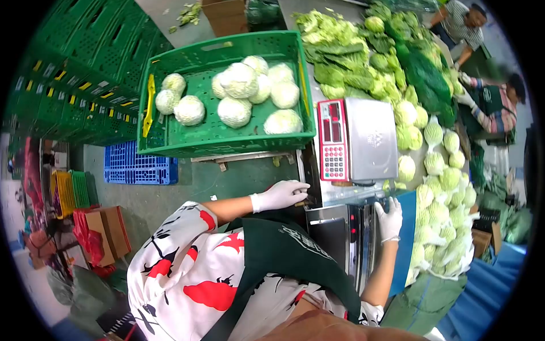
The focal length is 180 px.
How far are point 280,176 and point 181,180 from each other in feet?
2.896

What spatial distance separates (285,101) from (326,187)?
1.197 feet

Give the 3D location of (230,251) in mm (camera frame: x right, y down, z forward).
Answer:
(-60, 116, 228)

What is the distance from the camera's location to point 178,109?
579 mm

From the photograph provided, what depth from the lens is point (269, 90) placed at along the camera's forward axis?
1.983 ft

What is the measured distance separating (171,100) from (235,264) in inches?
24.40

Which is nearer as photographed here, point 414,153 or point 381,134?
point 381,134

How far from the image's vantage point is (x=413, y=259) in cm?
57.5

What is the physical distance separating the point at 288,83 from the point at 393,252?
2.103 ft

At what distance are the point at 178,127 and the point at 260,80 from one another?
0.413m

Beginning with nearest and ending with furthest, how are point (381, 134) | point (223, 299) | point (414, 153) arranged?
point (223, 299) → point (381, 134) → point (414, 153)

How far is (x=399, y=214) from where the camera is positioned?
0.425 meters

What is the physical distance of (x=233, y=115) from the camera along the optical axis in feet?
1.884

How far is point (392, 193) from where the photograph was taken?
0.671 m

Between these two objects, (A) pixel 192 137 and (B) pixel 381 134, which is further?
(A) pixel 192 137

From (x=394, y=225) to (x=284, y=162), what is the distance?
3.590 ft

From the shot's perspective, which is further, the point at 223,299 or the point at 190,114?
the point at 190,114

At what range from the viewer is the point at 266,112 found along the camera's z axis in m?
0.688

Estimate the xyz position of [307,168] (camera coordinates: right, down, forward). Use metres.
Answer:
(0.268, -0.017, 1.329)

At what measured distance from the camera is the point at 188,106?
0.573 m

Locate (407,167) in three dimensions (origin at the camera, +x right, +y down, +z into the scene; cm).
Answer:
(56.8, -1.0, 58.3)

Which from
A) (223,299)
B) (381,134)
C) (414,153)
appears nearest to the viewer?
(223,299)

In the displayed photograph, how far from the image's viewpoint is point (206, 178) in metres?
1.401
